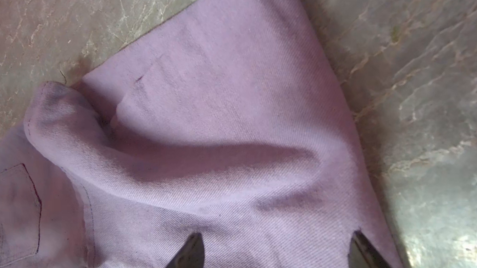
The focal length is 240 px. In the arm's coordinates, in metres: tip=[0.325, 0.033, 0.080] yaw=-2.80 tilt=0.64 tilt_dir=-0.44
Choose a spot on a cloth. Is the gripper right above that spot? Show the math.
Cloth: pixel (203, 135)
Going straight down, the gripper lands at: (317, 203)
Gap right in the image ≈ -0.081 m
Gap up in the image ≈ 0.034 m
Image right, in the arm's axes = (cos(yaw), sin(yaw)) = (cos(-2.80), sin(-2.80)) = (-0.942, -0.335)
Image up, in the arm's axes = (-sin(yaw), cos(yaw)) = (0.335, -0.942)
Move = gap right × image right + gap up × image up = -0.081 × (-0.942, -0.335) + 0.034 × (0.335, -0.942) = (0.088, -0.005) m
Goal = tip + move = (0.325, 0.033) + (0.088, -0.005) = (0.413, 0.028) m
Distance to move = √(0.088² + (-0.005)²) = 0.088 m
Lined up (within 0.02 m)? 0.088 ≥ 0.02, so no
